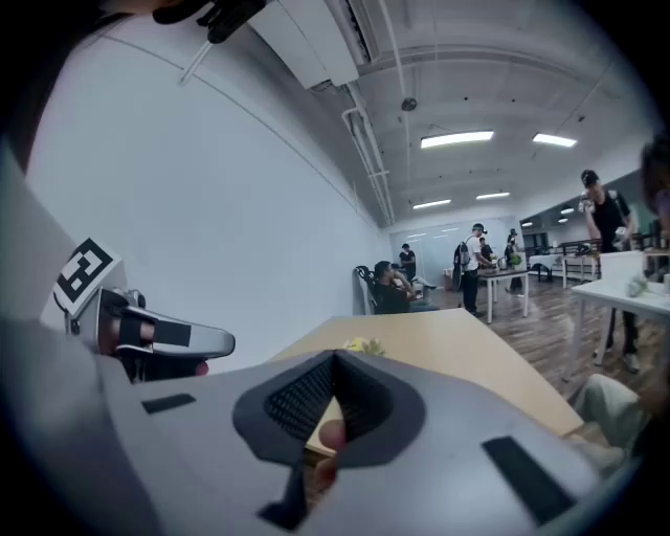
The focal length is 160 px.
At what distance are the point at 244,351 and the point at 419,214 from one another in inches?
218.26

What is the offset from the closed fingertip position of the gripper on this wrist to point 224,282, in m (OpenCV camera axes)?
(-0.442, 0.000, 0.445)

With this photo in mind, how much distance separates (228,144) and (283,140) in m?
0.563

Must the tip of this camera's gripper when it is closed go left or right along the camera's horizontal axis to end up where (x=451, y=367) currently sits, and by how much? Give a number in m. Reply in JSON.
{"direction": "right", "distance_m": 0.378}

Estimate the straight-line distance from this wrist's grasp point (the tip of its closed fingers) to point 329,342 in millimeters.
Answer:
754

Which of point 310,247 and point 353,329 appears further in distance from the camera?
point 310,247

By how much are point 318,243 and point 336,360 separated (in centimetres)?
124.3

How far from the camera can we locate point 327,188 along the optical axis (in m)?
1.608

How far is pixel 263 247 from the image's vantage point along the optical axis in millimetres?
764

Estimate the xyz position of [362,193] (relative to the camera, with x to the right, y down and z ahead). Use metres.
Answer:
(0.566, -1.689, 3.303)

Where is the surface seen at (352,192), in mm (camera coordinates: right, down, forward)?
(255, -1313, 2539)

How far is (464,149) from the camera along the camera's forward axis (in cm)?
240.0

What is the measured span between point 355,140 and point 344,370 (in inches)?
93.77

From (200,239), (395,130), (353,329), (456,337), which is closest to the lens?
(200,239)

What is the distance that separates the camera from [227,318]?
0.536 meters

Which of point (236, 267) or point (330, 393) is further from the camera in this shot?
point (236, 267)

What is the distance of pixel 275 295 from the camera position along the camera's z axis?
0.795m

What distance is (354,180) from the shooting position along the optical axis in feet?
9.212

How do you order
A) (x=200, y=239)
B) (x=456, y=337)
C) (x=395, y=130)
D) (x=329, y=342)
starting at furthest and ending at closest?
(x=395, y=130) → (x=329, y=342) → (x=456, y=337) → (x=200, y=239)

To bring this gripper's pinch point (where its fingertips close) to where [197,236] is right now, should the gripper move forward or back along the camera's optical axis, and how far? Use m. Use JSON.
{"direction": "forward", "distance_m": 0.361}

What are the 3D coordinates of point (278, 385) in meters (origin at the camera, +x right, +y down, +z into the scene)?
(-0.026, 0.052, 0.058)

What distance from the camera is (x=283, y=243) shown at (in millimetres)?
907

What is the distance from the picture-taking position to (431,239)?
4493 mm

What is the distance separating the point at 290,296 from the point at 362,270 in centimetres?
128.0

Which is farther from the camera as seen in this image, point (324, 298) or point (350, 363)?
point (324, 298)

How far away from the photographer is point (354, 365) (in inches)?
3.25

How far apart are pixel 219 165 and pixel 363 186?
3363 millimetres
